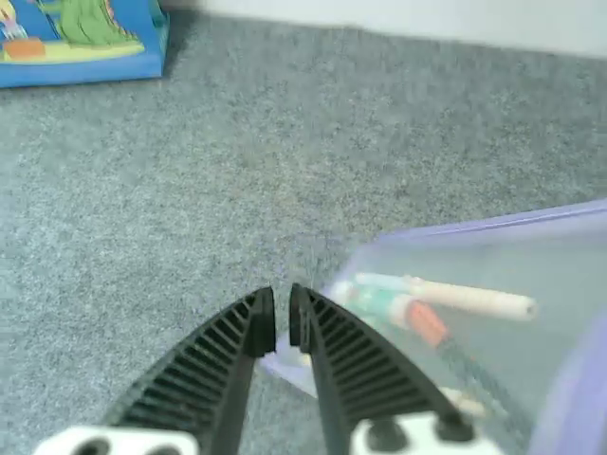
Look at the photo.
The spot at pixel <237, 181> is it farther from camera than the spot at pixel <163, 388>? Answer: Yes
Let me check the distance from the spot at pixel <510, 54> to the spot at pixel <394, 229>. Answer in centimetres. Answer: 23.4 cm
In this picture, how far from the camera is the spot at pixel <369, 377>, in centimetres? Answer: 9.1 cm
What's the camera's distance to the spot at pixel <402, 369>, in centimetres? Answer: 9.2 cm
